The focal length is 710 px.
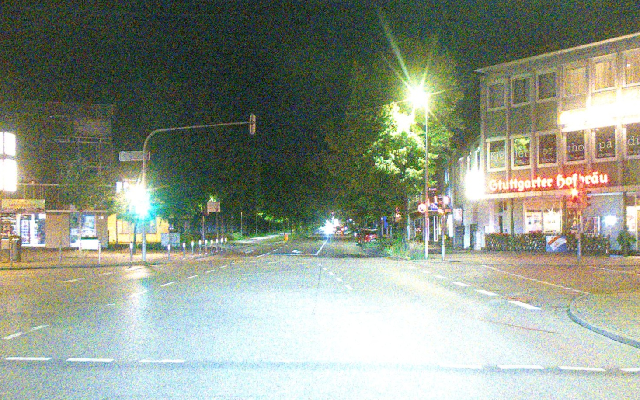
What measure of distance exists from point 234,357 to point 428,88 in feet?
109

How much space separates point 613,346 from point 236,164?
194 feet

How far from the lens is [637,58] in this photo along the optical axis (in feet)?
113

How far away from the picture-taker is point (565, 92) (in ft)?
121

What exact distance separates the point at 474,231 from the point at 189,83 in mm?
32838

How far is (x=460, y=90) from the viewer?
40.0 m

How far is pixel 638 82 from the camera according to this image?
3387 centimetres

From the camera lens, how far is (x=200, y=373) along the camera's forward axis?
744cm

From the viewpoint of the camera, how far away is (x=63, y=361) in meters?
7.99

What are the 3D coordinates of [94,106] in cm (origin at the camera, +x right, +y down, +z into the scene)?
(-1662, -652, 5223)

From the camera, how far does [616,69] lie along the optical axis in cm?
3473

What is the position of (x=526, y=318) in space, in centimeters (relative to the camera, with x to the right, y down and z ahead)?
(364, 199, 1238)

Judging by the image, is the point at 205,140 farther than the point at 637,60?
Yes

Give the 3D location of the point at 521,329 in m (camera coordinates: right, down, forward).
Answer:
(3.15, 1.93, 10.96)

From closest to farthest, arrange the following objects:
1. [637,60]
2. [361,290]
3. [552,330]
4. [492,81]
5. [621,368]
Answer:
[621,368]
[552,330]
[361,290]
[637,60]
[492,81]

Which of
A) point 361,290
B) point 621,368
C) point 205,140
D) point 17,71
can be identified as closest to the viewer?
point 621,368

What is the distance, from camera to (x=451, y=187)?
51951 millimetres

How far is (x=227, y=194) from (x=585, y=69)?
32406mm

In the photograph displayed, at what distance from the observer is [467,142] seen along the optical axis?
48.5 m

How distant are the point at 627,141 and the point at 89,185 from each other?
87.6ft

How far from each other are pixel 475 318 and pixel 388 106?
1029 inches

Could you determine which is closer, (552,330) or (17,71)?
(552,330)

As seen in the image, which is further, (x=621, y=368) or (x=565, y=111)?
(x=565, y=111)
